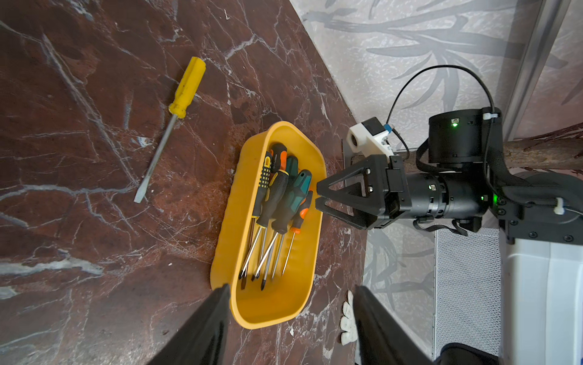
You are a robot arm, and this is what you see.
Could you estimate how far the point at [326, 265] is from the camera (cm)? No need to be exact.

I'd say 51 cm.

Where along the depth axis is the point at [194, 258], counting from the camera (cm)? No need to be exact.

Depth: 24 cm.

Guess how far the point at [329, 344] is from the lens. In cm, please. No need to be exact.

51 cm.

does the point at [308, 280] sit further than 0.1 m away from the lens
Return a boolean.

true

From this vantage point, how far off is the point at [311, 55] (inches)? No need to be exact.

About 18 in from the camera.

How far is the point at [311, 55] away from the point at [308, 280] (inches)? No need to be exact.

17 in

